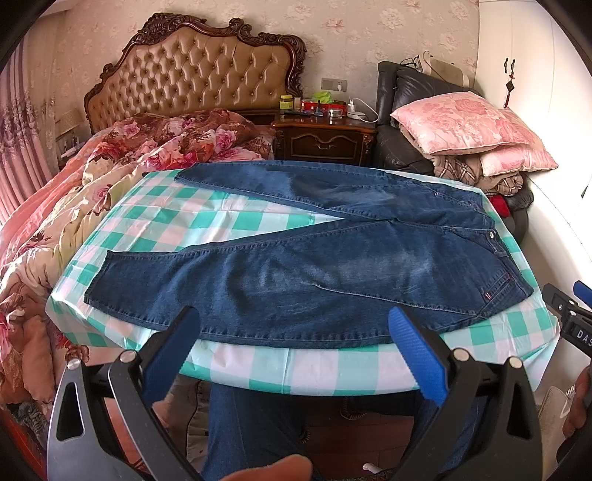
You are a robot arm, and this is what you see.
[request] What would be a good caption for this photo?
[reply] A pair of blue jeans lies spread out on a table in a bedroom.
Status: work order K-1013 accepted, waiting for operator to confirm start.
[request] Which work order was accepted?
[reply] K-1013
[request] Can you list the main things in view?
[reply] Jeans, checked cloth, bed, nightstand, pillows, black chair, gripper jaws
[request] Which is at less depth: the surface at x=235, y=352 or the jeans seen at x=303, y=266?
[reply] From the camera's viewpoint, the closer of the surface at x=235, y=352 and the jeans seen at x=303, y=266 is the surface at x=235, y=352.
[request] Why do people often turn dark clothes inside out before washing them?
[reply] It helps keep the outer side from fading and wearing.
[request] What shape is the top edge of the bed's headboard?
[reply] Curved, with carved scrolls
